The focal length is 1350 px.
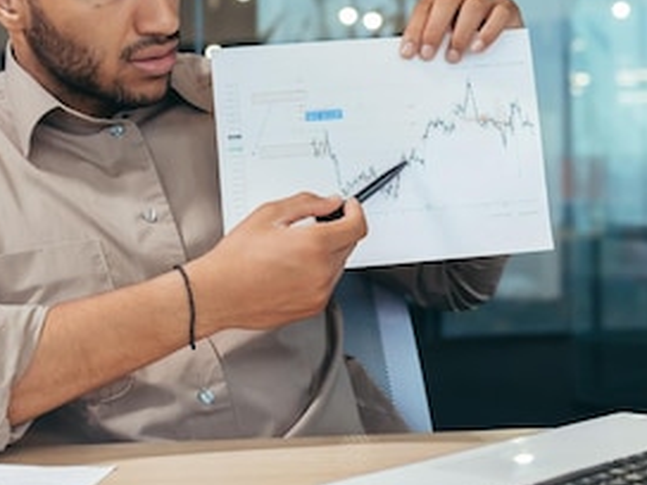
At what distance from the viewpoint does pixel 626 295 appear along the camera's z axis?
4.82 meters

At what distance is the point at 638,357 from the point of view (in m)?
4.82

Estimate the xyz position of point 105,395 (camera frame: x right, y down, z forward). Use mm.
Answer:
(-245, 172, 1546)

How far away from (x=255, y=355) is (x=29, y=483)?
0.47m

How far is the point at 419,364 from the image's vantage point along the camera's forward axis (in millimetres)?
1800

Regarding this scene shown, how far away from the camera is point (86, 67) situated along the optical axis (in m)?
1.67

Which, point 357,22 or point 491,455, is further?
point 357,22

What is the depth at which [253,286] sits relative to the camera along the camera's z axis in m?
1.34

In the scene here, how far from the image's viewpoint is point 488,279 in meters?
1.80

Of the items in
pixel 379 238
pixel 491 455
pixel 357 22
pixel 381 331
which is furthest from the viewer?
pixel 357 22

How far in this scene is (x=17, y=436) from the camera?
4.51 ft

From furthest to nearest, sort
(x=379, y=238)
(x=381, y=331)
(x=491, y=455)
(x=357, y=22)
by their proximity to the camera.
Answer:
(x=357, y=22)
(x=381, y=331)
(x=379, y=238)
(x=491, y=455)

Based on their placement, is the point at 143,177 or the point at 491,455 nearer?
the point at 491,455

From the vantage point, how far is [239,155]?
1504mm

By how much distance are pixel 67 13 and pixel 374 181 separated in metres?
0.45

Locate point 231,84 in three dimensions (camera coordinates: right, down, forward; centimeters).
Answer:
(-10, -18, 152)

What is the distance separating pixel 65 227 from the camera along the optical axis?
162 centimetres

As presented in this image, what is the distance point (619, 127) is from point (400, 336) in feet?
10.2

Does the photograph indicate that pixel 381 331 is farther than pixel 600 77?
No

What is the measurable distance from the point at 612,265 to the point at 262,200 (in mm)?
3496

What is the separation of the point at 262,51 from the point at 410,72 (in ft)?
0.56

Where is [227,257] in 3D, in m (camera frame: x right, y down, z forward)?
(-0.09, 0.01, 1.34)

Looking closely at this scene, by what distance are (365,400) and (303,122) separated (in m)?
0.42
